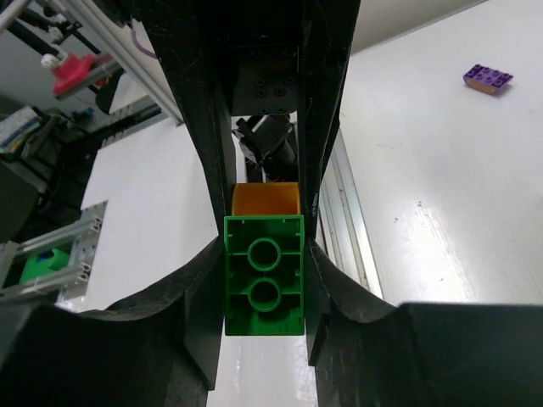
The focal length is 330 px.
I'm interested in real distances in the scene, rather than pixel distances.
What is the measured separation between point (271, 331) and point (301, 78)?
0.335ft

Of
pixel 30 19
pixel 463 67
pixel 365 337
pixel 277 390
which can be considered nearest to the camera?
pixel 365 337

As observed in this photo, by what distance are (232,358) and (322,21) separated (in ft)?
1.559

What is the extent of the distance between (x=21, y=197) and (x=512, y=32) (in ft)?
6.922

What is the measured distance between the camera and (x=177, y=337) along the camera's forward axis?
7.2 centimetres

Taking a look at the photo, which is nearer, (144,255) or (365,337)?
(365,337)

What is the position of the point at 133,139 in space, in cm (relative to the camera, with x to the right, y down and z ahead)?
(-40.2, -17.1, 91.6)

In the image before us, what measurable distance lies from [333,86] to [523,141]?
1.534 feet

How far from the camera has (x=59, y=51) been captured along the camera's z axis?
4.075 ft

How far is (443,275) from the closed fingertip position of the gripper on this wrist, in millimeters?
357

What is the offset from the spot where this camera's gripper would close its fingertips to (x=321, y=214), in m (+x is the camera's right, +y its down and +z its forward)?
(0.077, 0.004, 0.401)

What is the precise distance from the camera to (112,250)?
71.6 centimetres

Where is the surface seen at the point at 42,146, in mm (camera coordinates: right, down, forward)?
(-1875, -436, 2614)

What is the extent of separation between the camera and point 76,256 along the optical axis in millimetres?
755

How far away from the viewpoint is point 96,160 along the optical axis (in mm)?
944

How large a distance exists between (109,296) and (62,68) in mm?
1030

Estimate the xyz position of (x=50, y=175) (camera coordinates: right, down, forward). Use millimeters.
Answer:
(-1873, -207, 2701)

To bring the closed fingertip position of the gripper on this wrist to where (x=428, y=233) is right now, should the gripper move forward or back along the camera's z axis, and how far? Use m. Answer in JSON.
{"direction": "forward", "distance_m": 0.308}

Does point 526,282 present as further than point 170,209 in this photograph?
No

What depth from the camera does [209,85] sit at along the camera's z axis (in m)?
0.131

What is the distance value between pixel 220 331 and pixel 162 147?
0.785m

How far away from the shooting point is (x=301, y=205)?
0.152 meters

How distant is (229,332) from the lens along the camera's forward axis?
13.0cm

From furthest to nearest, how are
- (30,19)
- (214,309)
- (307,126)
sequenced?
(30,19) > (307,126) > (214,309)

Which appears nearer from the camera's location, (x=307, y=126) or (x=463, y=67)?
(x=307, y=126)

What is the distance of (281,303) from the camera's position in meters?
0.133

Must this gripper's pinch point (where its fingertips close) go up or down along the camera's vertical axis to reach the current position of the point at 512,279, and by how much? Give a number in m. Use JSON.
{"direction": "down", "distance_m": 0.074}
